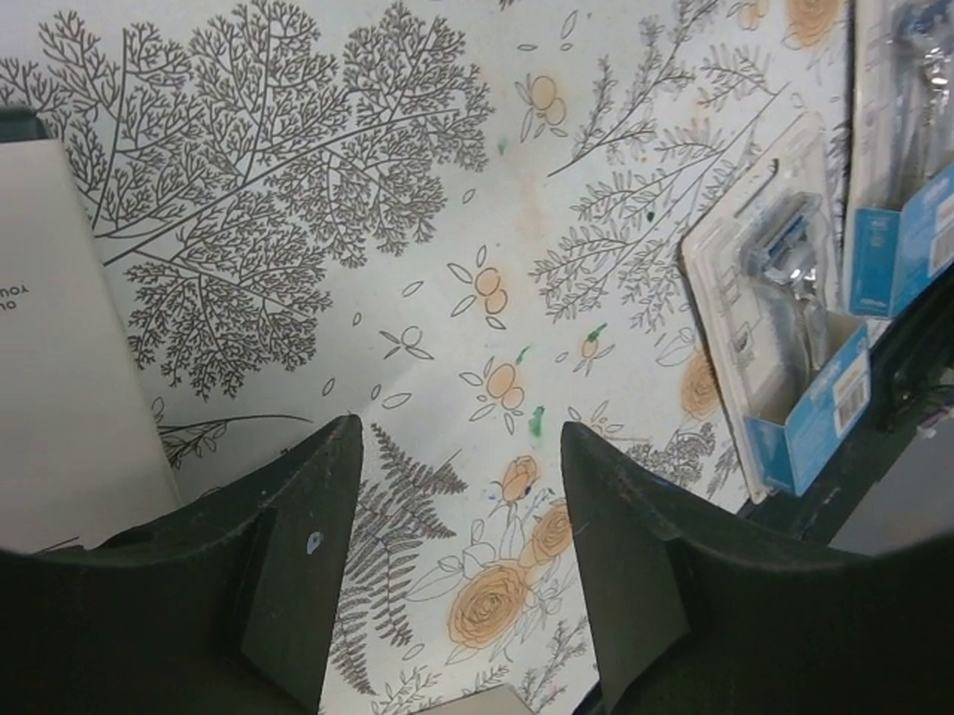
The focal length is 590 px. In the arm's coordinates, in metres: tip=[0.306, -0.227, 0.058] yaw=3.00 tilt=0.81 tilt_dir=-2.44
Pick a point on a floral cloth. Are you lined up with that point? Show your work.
Floral cloth: pixel (406, 215)
Going straight down, the gripper lands at: (387, 388)
Offset right in the picture ≈ 0.008 m
Offset up in the picture ≈ 0.052 m
Picture right, in the arm's axes = (cos(yaw), sin(yaw)) = (cos(3.00), sin(3.00)) = (-0.990, 0.141)
Picture up, in the arm's axes = (-sin(yaw), cos(yaw)) = (-0.141, -0.990)
Move = offset right × picture right + offset up × picture up = 0.008 × (-0.990, 0.141) + 0.052 × (-0.141, -0.990) = (-0.015, -0.050) m
New position = tip + move = (0.306, -0.227) + (-0.015, -0.050) = (0.291, -0.277) m
Distance to move = √((-0.015)² + (-0.050)²) = 0.052 m
Lined up (within 0.02 m)? 0.052 ≥ 0.02, so no
